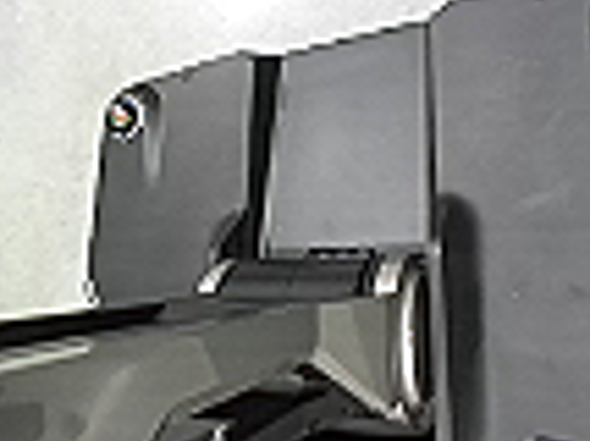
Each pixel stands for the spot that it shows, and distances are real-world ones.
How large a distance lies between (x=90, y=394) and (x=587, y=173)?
0.36m

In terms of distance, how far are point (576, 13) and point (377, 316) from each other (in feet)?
0.96

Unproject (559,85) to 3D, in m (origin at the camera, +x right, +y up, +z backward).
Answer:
(0.210, 0.107, -0.389)

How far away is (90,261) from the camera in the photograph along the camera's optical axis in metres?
0.61

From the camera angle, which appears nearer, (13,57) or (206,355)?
(206,355)

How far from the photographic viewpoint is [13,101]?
1.10 meters

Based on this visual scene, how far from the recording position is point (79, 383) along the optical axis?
0.533 feet

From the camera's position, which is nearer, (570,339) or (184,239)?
(570,339)

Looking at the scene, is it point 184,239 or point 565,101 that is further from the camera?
point 184,239

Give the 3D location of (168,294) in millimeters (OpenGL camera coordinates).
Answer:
(-138, -81, -545)

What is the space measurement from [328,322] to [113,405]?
5.47 inches

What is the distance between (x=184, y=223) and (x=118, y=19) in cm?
59.0

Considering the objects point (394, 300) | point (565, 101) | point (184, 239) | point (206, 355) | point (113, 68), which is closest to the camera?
point (206, 355)

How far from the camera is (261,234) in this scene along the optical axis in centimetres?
53.6

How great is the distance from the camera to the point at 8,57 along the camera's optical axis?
43.73 inches

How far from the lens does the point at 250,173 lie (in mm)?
529

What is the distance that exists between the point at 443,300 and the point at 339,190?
182 millimetres

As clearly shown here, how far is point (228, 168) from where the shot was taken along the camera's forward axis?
53.8cm

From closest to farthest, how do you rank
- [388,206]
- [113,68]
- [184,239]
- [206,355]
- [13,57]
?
[206,355] < [388,206] < [184,239] < [113,68] < [13,57]

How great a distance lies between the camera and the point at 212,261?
20.53 inches

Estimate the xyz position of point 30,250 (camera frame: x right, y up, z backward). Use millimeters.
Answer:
(-570, -66, -1089)

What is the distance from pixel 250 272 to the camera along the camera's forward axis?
40.5cm

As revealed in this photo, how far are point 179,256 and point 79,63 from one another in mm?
674
